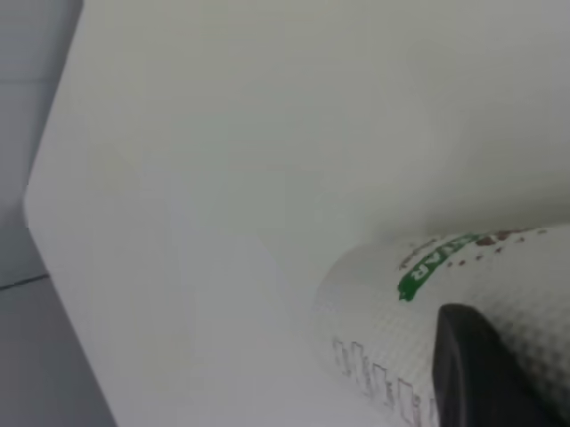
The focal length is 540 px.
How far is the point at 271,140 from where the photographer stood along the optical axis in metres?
0.276

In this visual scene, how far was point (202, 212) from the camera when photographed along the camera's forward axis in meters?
0.330

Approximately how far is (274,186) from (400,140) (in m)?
0.079

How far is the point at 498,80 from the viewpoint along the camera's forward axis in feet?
0.631

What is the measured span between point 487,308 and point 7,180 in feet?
1.948

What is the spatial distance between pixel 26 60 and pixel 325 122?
0.372 m

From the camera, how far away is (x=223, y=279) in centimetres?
32.9

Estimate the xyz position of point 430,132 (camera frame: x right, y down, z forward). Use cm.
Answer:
(5.4, -3.4, 21.4)

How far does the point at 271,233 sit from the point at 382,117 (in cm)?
9.4

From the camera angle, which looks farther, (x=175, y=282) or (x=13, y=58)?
(x=13, y=58)

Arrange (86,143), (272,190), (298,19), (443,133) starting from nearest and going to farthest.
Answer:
(443,133), (298,19), (272,190), (86,143)

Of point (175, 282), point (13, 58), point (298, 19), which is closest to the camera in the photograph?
point (298, 19)

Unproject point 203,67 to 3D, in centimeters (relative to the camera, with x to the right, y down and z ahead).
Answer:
(-4.9, -8.5, 30.5)

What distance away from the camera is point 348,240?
25.4 centimetres

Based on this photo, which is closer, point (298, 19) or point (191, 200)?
point (298, 19)

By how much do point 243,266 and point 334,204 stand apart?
0.082m

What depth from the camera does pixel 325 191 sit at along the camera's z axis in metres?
0.258

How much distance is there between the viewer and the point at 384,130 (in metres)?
0.228

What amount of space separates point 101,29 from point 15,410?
475 millimetres

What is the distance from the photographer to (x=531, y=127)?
189mm

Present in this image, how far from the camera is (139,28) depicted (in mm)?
348

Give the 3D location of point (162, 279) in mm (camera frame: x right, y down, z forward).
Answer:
(-89, 42, 381)

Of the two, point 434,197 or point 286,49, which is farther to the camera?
point 286,49
